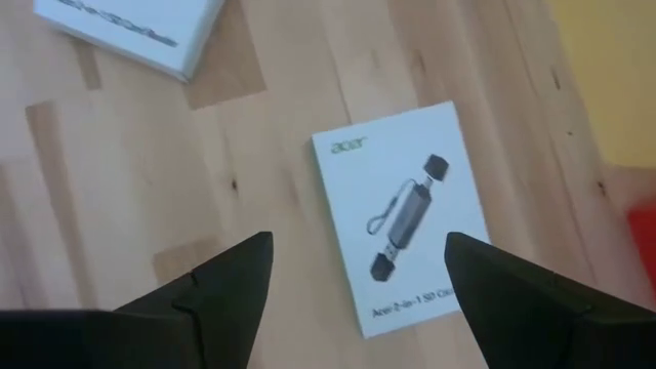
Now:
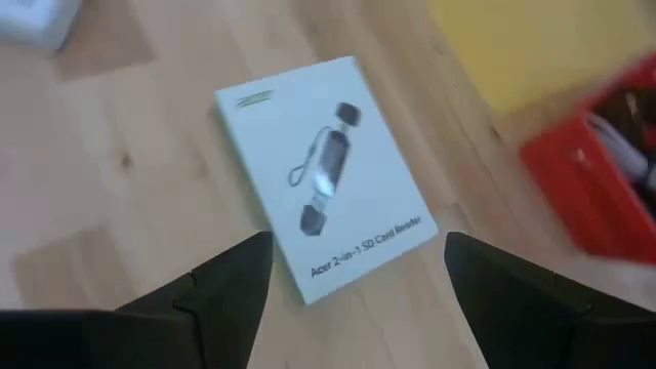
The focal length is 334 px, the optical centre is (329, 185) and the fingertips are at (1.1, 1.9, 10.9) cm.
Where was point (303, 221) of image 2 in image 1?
[374, 267]
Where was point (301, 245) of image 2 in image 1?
[369, 288]
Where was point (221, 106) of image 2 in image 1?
[315, 150]
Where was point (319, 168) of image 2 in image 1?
[397, 221]
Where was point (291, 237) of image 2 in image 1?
[361, 280]
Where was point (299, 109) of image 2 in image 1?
[388, 159]
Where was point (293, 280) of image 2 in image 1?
[357, 318]
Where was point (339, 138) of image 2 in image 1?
[422, 193]
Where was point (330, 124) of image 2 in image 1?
[415, 177]
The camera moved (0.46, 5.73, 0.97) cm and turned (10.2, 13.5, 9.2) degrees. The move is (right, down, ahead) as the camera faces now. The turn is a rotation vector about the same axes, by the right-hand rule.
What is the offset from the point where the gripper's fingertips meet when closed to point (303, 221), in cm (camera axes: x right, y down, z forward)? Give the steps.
Same point in image 1: (374, 267)
Lens distortion: small
With the camera's turn undone = (374, 267) rotated by (-10.2, -13.5, -9.2) degrees = (314, 330)
Disparity in y = 330 − 221 = 109 px
Pixels from centre = 330 − 185 = 145 px
Depth = (focal length × move down − pixels from centre × move ahead) ÷ disparity = (334 × 5.73 − 145 × 0.97) ÷ 109 = (1913.82 − 140.65) ÷ 109 = 1773.17 ÷ 109 = 16.3 cm
Right of the camera = (x − centre x) × depth ÷ focal length = (303 − 329) × 16.3 ÷ 334 = -1.3 cm
Down from the camera = (y − centre y) × depth ÷ focal length = (221 − 185) × 16.3 ÷ 334 = 1.8 cm
From the fingertips = (right, down, depth) − fingertips = (-1.3, 1.8, 16.3) − (1.1, 1.9, 10.9) = (-2.4, -0.1, 5.4) cm
Between the fingers? no
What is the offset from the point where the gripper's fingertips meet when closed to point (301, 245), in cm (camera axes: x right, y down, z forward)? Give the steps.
Same point in image 1: (369, 288)
Lens distortion: small
With the camera's turn undone = (369, 288) rotated by (-10.2, -13.5, -9.2) degrees = (312, 355)
Disparity in y = 355 − 245 = 110 px
Pixels from centre = 355 − 185 = 170 px
Depth = (focal length × move down − pixels from centre × move ahead) ÷ disparity = (334 × 5.73 − 170 × 0.97) ÷ 110 = (1913.82 − 164.9) ÷ 110 = 1748.92 ÷ 110 = 15.9 cm
Right of the camera = (x − centre x) × depth ÷ focal length = (301 − 329) × 15.9 ÷ 334 = -1.3 cm
Down from the camera = (y − centre y) × depth ÷ focal length = (245 − 185) × 15.9 ÷ 334 = 2.9 cm
From the fingertips = (right, down, depth) − fingertips = (-1.3, 2.9, 15.9) − (1.1, 1.9, 10.9) = (-2.4, 1.0, 5.0) cm
Between the fingers? no
